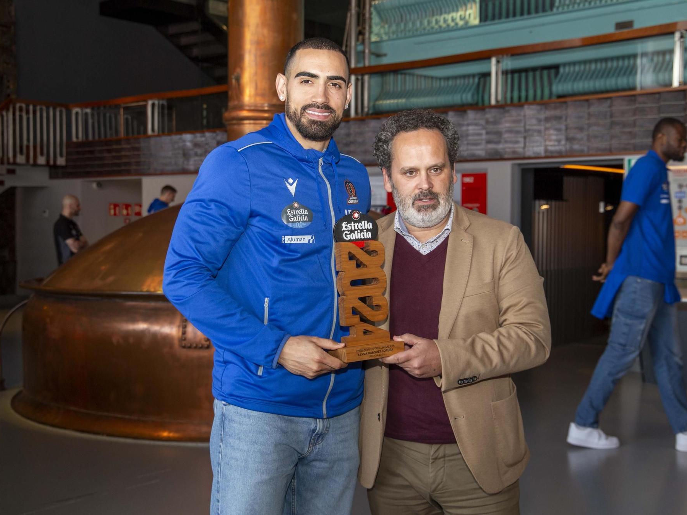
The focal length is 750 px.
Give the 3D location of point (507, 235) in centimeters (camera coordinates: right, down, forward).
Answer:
(41, -5, 188)

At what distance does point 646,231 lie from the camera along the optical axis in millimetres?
4206

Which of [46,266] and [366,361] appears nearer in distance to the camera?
[366,361]

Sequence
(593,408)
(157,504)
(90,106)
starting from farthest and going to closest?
(90,106) → (593,408) → (157,504)

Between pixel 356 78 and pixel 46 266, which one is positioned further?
pixel 46 266

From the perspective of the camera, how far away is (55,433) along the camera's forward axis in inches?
187

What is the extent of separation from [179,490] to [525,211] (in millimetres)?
5141

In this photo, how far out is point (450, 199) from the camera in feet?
6.05

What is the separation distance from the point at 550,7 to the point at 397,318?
8.68 m

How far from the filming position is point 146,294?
15.2 ft

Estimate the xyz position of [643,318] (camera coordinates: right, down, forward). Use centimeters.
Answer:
(167, 34, 415)

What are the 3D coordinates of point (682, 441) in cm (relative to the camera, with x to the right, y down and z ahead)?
(197, 107, 431)

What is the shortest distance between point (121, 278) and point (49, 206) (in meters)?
8.87

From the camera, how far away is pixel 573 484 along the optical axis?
3.77 m

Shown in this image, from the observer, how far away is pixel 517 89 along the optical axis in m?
7.62

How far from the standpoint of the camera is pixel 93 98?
14331 mm

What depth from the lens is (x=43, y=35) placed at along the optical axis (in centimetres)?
1334

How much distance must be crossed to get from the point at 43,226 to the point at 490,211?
8439 millimetres

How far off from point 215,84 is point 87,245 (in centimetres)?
580

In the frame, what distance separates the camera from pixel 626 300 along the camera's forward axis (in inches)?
165

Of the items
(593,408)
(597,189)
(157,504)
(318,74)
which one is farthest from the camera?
(597,189)

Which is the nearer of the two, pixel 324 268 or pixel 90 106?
pixel 324 268

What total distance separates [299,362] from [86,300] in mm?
3553
